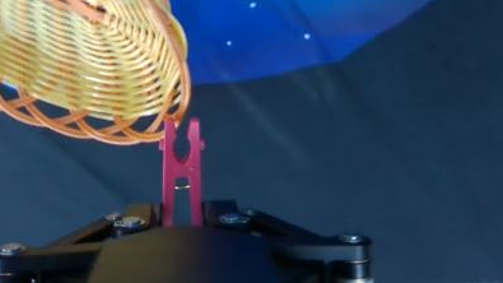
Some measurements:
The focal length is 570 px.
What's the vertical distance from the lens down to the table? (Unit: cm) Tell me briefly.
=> The lens's height over the table is 21.4 cm.
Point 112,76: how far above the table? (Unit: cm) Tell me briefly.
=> Point 112,76 is 2.0 cm above the table.
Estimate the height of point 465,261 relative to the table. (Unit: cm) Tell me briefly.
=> Relative to the table, the height of point 465,261 is 0.0 cm.
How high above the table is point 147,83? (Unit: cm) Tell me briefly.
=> Measured up from the table, point 147,83 is at 2.5 cm.
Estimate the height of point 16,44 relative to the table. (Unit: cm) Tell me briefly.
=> Relative to the table, the height of point 16,44 is 1.7 cm.
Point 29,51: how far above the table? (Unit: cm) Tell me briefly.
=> Measured up from the table, point 29,51 is at 1.7 cm.
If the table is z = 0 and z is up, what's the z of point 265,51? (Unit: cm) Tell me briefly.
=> Point 265,51 is 0.0 cm above the table.
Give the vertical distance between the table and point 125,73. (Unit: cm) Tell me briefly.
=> Relative to the table, the height of point 125,73 is 1.9 cm.
